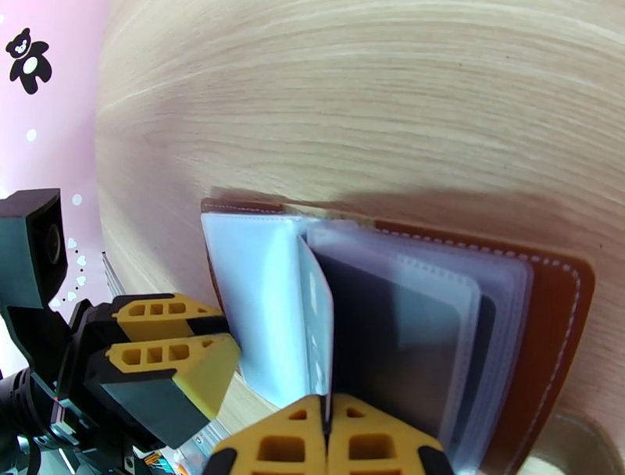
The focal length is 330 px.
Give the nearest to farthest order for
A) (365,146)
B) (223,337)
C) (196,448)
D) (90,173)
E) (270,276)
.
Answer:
(365,146), (270,276), (223,337), (196,448), (90,173)

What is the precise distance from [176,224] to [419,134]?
0.174m

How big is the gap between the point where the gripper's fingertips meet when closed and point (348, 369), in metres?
0.019

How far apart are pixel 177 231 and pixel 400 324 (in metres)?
0.167

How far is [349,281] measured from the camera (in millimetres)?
98

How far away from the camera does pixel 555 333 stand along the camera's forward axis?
2.40 inches

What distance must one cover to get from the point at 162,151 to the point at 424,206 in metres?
0.183

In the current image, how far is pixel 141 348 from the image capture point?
128 mm

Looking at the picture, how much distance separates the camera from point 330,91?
9.3 centimetres

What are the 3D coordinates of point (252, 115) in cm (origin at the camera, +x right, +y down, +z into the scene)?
(-2.8, -5.2, 12.1)

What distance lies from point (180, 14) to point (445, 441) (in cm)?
25.2

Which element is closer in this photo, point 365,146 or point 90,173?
point 365,146

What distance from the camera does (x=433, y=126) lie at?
7.5 centimetres

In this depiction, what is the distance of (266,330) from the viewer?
13.6 cm

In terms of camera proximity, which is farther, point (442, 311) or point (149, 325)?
point (149, 325)

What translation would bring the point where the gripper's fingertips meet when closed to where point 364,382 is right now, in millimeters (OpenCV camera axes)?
(12, -3, 13)

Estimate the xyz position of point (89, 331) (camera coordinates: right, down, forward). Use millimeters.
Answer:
(-125, 46, 136)

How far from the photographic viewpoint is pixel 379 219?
0.306 feet

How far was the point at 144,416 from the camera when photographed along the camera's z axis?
11.8cm

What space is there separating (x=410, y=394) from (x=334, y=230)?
5.6 cm

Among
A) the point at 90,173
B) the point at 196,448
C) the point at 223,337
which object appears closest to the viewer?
the point at 223,337

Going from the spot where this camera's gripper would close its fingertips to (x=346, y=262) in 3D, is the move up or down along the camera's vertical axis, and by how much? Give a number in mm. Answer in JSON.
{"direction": "up", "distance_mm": 44}

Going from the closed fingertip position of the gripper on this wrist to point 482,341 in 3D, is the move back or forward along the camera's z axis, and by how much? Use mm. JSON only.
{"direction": "back", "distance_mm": 18}

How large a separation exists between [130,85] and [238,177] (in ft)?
0.700

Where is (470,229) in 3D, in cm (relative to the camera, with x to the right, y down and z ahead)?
(3.6, -0.4, 7.5)

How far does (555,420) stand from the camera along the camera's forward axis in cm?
6.3

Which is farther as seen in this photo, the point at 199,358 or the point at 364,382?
the point at 199,358
